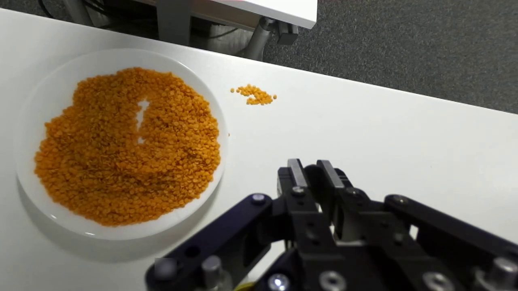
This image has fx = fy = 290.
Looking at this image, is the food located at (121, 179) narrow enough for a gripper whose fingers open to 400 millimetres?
Yes.
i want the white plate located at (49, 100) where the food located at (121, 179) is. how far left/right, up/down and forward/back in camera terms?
71 millimetres to the right / 72 millimetres down / 9 millimetres back.
